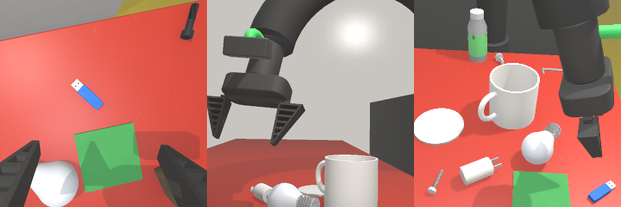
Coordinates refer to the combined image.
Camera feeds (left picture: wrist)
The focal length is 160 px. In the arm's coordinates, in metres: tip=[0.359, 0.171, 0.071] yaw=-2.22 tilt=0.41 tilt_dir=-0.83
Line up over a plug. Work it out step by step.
Plug: pixel (87, 94)
Spot straight below the gripper: (85, 118)
Gap right in the image: about 0.000 m
Gap up in the image: about 0.034 m
Image right, in the arm's axes = (cos(yaw), sin(yaw)) = (cos(-2.22), sin(-2.22)) = (-0.605, -0.797)
Image up, in the arm's axes = (-sin(yaw), cos(yaw)) = (0.797, -0.605)
Move = gap right * image right + gap up * image up = 0.000 * (-0.605, -0.797) + 0.034 * (0.797, -0.605) = (0.027, -0.021) m
Target = tip + move = (0.359, 0.171) + (0.027, -0.021) = (0.386, 0.150) m
Length of the move = sqrt(0.027^2 + (-0.021)^2) = 0.034 m
Already lined up (within 0.02 m)? 0.034 >= 0.02, so no
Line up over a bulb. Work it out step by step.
Bulb: pixel (55, 183)
Spot straight below the gripper: (85, 118)
Gap right in the image: about -0.034 m
Gap up in the image: about -0.065 m
Image right, in the arm's axes = (cos(yaw), sin(yaw)) = (cos(-2.22), sin(-2.22)) = (-0.605, -0.797)
Image up, in the arm's axes = (-sin(yaw), cos(yaw)) = (0.797, -0.605)
Move = gap right * image right + gap up * image up = -0.034 * (-0.605, -0.797) + (-0.065) * (0.797, -0.605) = (-0.031, 0.066) m
Target = tip + move = (0.359, 0.171) + (-0.031, 0.066) = (0.328, 0.237) m
Length of the move = sqrt((-0.031)^2 + 0.066^2) = 0.073 m
Already lined up (within 0.02 m)? 0.073 >= 0.02, so no
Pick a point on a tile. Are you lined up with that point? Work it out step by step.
Tile: pixel (109, 156)
Spot straight below the gripper: (85, 118)
Gap right in the image: about 0.035 m
Gap up in the image: about -0.053 m
Image right, in the arm's axes = (cos(yaw), sin(yaw)) = (cos(-2.22), sin(-2.22)) = (-0.605, -0.797)
Image up, in the arm's axes = (-sin(yaw), cos(yaw)) = (0.797, -0.605)
Move = gap right * image right + gap up * image up = 0.035 * (-0.605, -0.797) + (-0.053) * (0.797, -0.605) = (-0.063, 0.004) m
Target = tip + move = (0.359, 0.171) + (-0.063, 0.004) = (0.296, 0.175) m
Length of the move = sqrt((-0.063)^2 + 0.004^2) = 0.063 m
Lined up (within 0.02 m)? 0.063 >= 0.02, so no
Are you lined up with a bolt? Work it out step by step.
Bolt: pixel (190, 23)
Spot straight below the gripper: (85, 118)
Gap right in the image: about 0.135 m
Gap up in the image: about 0.135 m
Image right, in the arm's axes = (cos(yaw), sin(yaw)) = (cos(-2.22), sin(-2.22)) = (-0.605, -0.797)
Image up, in the arm's axes = (-sin(yaw), cos(yaw)) = (0.797, -0.605)
Move = gap right * image right + gap up * image up = 0.135 * (-0.605, -0.797) + 0.135 * (0.797, -0.605) = (0.026, -0.189) m
Target = tip + move = (0.359, 0.171) + (0.026, -0.189) = (0.385, -0.018) m
Length of the move = sqrt(0.026^2 + (-0.189)^2) = 0.191 m
Lined up (within 0.02 m)? 0.191 >= 0.02, so no
